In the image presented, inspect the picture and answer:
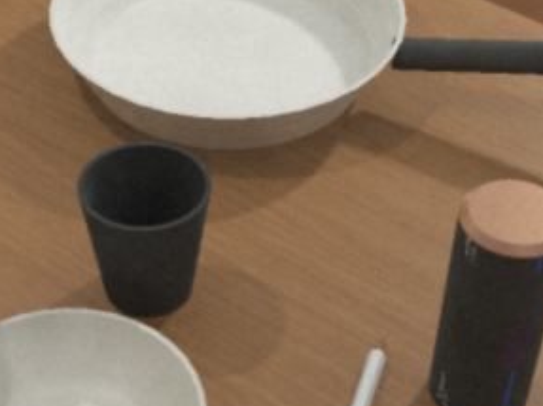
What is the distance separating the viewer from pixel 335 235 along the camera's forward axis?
2.661 feet

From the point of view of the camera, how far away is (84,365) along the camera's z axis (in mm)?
716

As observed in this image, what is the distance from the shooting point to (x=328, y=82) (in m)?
0.918

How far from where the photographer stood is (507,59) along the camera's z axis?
2.827 ft

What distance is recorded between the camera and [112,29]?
956 millimetres

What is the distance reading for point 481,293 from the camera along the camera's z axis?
0.638 meters

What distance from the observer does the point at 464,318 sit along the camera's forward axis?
0.655 metres
